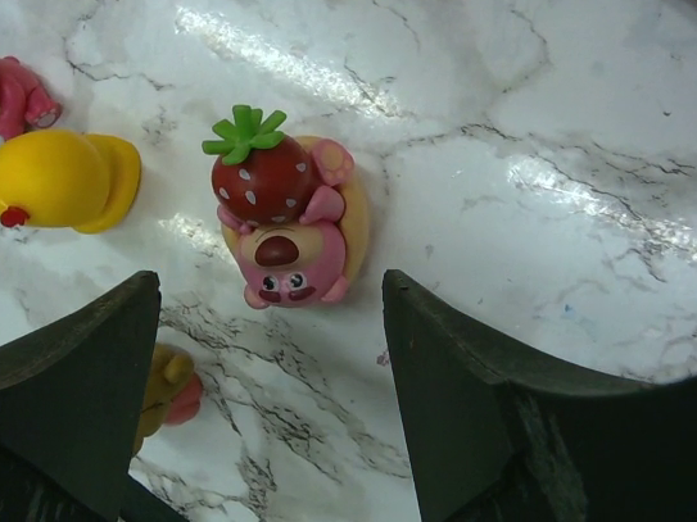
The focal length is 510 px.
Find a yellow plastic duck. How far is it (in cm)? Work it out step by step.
Location: (50, 176)
Edges: (52, 226), (60, 130)
Apparent span = √((60 − 52)² + (226 − 130)²) = 96 px
True span ≈ 3.4 cm
Depth = focal length × true span ÷ apparent span = 510 × 3.4 ÷ 96 = 18.1 cm
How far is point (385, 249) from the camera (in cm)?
18.7
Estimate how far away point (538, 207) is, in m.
0.172
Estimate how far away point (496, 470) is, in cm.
6.7
